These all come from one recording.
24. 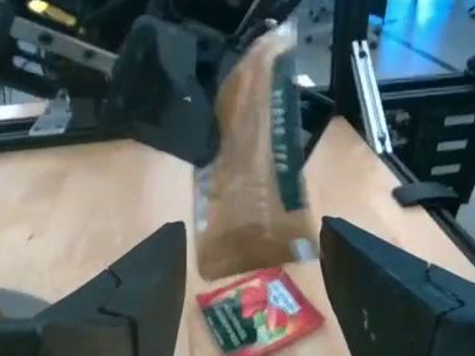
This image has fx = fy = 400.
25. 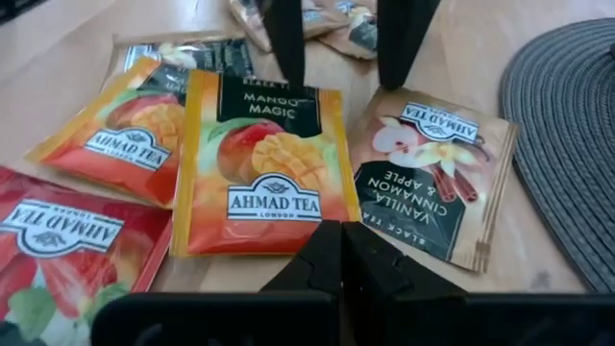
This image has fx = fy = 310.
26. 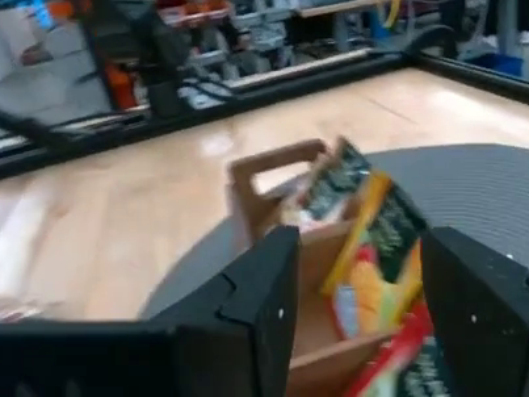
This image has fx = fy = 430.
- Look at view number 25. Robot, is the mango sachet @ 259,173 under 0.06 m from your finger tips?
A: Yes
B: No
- A
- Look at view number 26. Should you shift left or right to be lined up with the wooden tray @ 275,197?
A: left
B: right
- A
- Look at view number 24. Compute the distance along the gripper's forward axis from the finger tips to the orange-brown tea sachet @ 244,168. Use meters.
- 0.015 m
